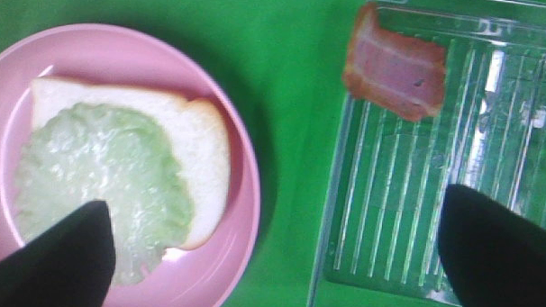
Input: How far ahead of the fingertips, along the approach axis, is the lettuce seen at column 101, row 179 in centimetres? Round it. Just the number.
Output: 15
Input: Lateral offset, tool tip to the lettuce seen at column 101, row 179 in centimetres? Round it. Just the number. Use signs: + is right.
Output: -10
